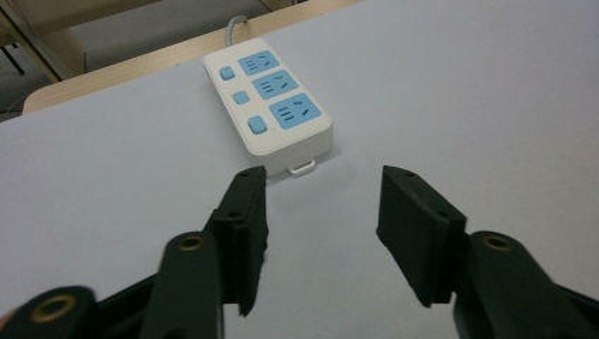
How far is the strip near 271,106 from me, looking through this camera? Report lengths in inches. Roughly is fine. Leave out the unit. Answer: 10
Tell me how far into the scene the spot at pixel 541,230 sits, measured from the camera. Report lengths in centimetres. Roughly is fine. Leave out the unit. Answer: 20
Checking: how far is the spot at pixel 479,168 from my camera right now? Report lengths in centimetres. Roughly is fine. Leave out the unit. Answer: 23
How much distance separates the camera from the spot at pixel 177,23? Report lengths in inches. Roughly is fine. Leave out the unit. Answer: 76
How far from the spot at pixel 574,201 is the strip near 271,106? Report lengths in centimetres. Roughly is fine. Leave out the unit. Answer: 23
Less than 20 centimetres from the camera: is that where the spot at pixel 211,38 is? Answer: No
